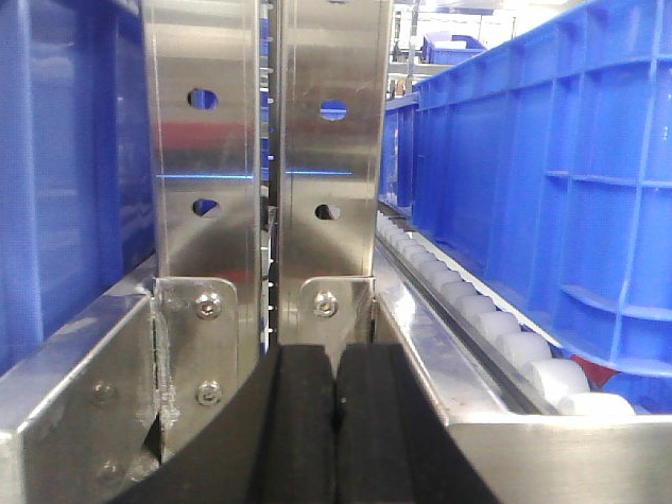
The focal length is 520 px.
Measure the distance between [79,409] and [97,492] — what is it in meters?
0.04

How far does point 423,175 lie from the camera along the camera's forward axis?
1.880ft

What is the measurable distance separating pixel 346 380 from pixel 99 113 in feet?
0.77

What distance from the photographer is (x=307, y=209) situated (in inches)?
8.90

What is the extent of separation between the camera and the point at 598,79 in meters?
0.25

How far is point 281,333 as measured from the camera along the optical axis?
0.25m

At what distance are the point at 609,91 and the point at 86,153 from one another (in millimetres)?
252

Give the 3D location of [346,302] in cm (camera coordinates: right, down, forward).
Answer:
(0.5, 2.6, 26.8)

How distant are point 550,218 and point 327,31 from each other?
0.507 feet

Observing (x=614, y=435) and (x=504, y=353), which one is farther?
(x=504, y=353)

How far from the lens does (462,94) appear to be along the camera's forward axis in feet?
1.47

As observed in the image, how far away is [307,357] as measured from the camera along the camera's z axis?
103 mm

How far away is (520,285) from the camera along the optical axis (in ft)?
1.08

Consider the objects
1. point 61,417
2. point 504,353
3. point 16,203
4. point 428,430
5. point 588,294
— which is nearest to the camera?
point 428,430

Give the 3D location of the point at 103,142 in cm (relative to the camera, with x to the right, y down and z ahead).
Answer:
(-12.4, -5.9, 27.7)

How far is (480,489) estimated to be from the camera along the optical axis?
70 mm

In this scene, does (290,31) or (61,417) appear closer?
(61,417)

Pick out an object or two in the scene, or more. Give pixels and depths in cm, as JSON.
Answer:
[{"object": "ribbed blue crate wall", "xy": [550, 178], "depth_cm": 28.3}]
